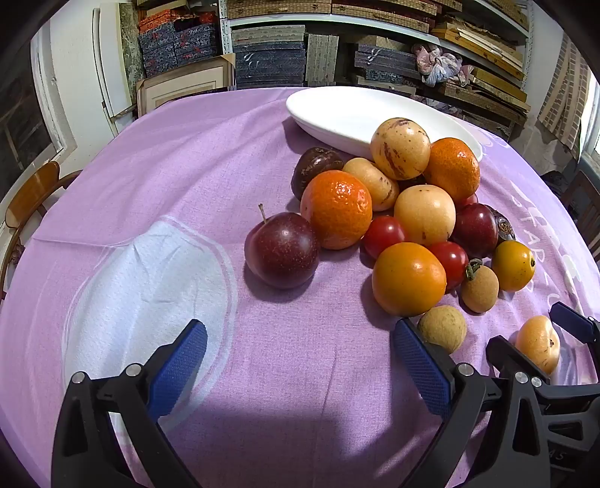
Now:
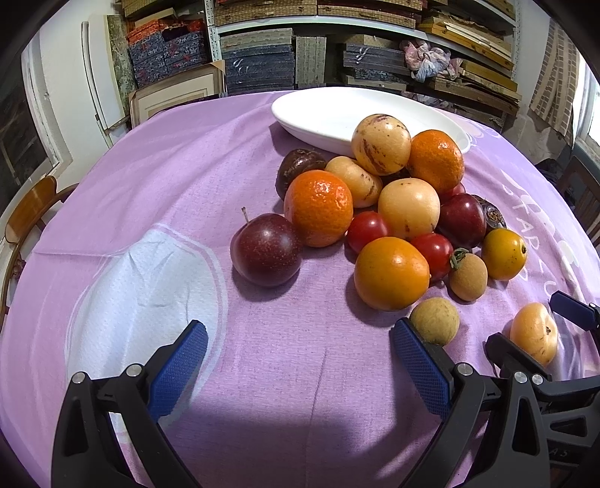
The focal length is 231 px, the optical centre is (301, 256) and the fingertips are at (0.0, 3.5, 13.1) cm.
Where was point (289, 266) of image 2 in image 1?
[307, 268]
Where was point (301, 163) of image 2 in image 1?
[319, 162]
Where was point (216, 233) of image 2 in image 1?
[226, 229]
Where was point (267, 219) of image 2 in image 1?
[286, 218]
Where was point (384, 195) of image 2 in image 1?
[402, 200]
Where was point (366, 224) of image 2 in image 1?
[384, 228]
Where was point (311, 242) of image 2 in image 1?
[328, 244]
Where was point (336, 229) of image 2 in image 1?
[355, 233]
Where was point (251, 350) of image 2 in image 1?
[260, 352]
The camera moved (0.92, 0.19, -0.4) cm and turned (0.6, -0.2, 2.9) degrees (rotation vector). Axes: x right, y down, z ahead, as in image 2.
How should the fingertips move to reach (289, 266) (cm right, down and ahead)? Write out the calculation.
Same point in image 1: (307, 268)
Lens distortion: small
Without the rotation = (307, 268) rotated by (-0.6, 0.2, -2.9) degrees = (308, 270)
Disparity in x = 308 - 289 = 19 px
Pixels from centre = 308 - 301 = 7 px
Depth = (focal length * move right - pixels from centre * move ahead) / disparity = (231 * 0.92 - 7 * (-0.4)) / 19 = (212.52 - (-2.8)) / 19 = 215.32 / 19 = 11.3 cm
Right of the camera = (x - centre x) * depth / focal length = (289 - 301) * 11.3 / 231 = -0.6 cm
Down from the camera = (y - centre y) * depth / focal length = (266 - 256) * 11.3 / 231 = 0.5 cm
Offset = (right, down, depth) - fingertips = (-0.6, 0.5, 11.3) - (0.0, 3.5, 13.1) = (-0.6, -3.0, -1.8) cm
Between the fingers? no
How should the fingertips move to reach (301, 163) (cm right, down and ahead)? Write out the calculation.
Same point in image 1: (319, 162)
Lens distortion: small
Without the rotation = (319, 162) rotated by (-0.6, 0.2, -2.9) degrees = (315, 164)
Disparity in x = 315 - 301 = 14 px
Pixels from centre = 315 - 301 = 14 px
Depth = (focal length * move right - pixels from centre * move ahead) / disparity = (231 * 0.92 - 14 * (-0.4)) / 14 = (212.52 - (-5.6)) / 14 = 218.12 / 14 = 15.6 cm
Right of the camera ~ 0.0 cm
Down from the camera ~ -6.6 cm
Offset = (right, down, depth) - fingertips = (0.0, -6.6, 15.6) - (0.0, 3.5, 13.1) = (0.0, -10.1, 2.5) cm
Between the fingers? no
